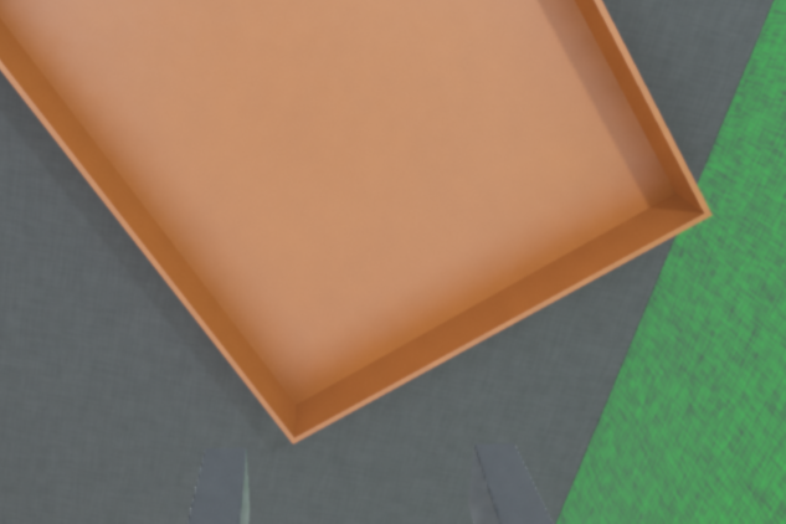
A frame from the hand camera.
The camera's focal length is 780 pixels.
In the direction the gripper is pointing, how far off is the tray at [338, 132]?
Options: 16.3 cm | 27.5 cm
27.5 cm
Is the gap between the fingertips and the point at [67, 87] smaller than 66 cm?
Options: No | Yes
Yes
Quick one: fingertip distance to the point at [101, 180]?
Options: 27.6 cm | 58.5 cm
27.6 cm
